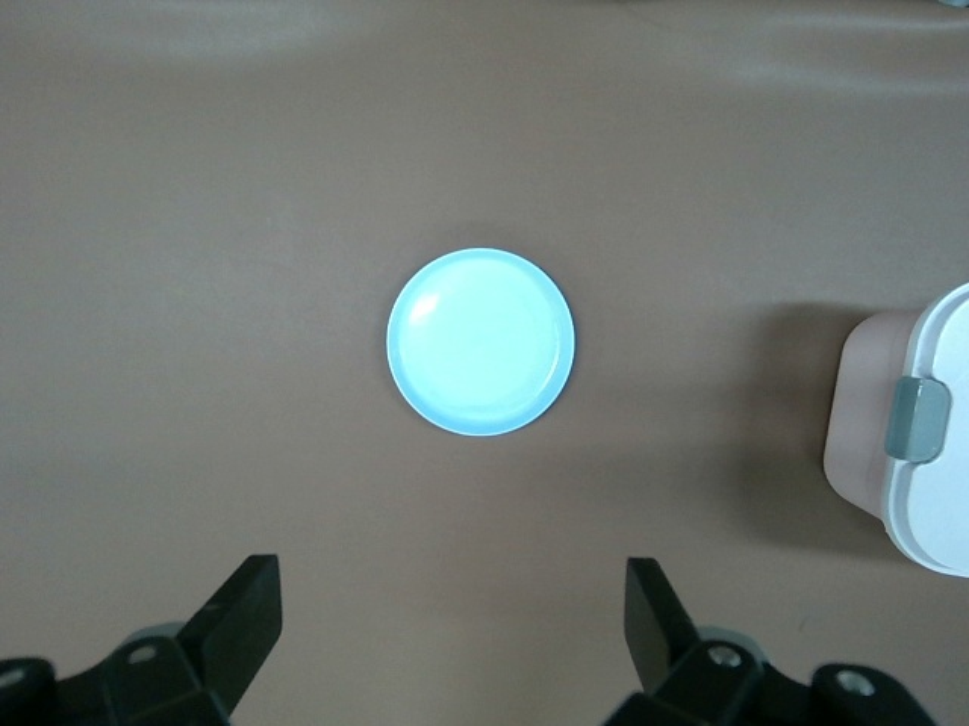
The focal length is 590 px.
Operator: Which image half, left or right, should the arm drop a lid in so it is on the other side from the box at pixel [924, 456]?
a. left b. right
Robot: a
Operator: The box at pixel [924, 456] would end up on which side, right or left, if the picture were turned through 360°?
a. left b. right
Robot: b
